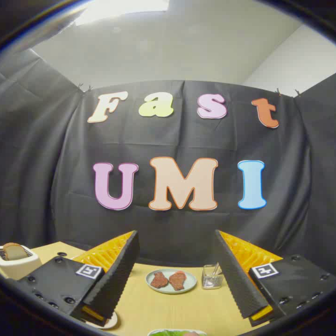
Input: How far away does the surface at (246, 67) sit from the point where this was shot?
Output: The surface at (246, 67) sits about 57.2 inches away.
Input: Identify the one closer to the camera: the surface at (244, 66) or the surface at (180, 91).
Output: The surface at (180, 91) is closest.
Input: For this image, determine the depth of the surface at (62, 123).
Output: It's about 36.6 inches away.
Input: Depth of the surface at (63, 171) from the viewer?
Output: The surface at (63, 171) sits about 33.4 inches away.
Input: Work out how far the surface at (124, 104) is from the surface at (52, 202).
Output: 36.1 inches
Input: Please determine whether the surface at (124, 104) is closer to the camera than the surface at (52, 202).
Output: Nope
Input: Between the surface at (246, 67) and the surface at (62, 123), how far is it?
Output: They're about 90.1 inches apart.
